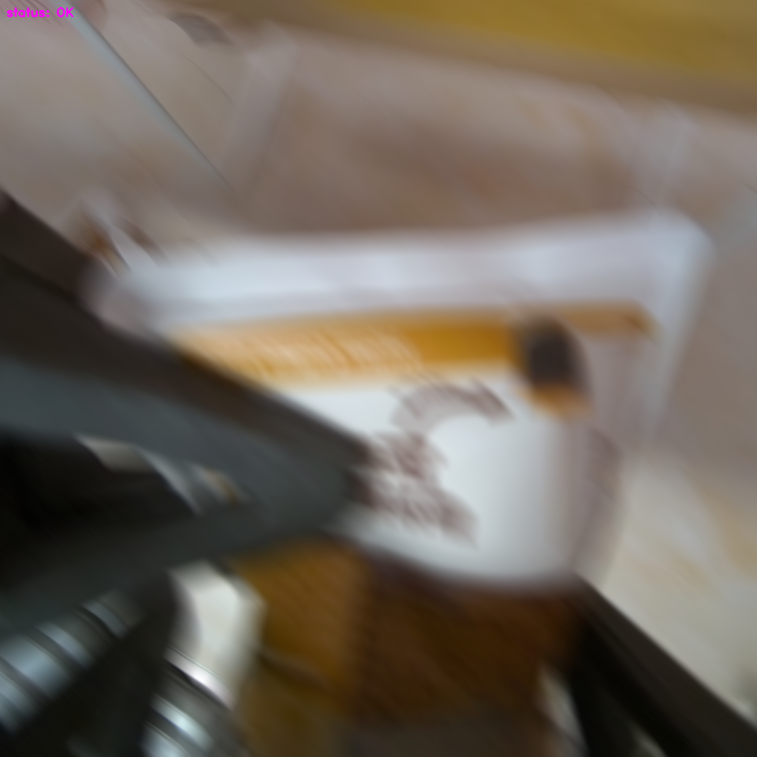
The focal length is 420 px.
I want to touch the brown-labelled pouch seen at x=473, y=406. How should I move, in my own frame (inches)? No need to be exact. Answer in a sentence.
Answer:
The end effector reaches the brown-labelled pouch seen at x=473, y=406 with its fingertips after moving 1in to the right, 2in up and 0in back.
